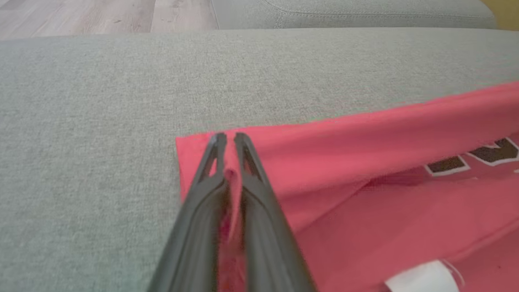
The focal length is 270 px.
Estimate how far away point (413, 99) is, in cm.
20.9
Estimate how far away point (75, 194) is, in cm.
14.2
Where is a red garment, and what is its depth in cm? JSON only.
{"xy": [389, 207], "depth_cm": 14.1}
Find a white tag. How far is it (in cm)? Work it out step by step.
Location: (423, 286)
Edge pixels: (385, 283), (456, 283)
Size in the image = 456 - 385 = 71 px
Actual size: about 2.8 cm
Depth = focal length * actual size / size in the image = 270 * 2.8 / 71 = 10.6 cm
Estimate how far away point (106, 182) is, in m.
0.147
